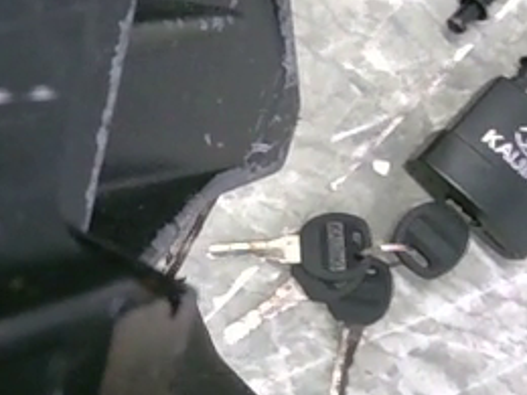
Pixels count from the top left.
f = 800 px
Treating the picture as a map oriented with north at the top, which is further south: the key at [434, 227] or the black padlock? the key
Swinging the camera right or left: which one points it more at the key at [434, 227]? right
Viewed in portrait after a clockwise quarter-turn, does the black padlock lie toward the bottom or top? bottom
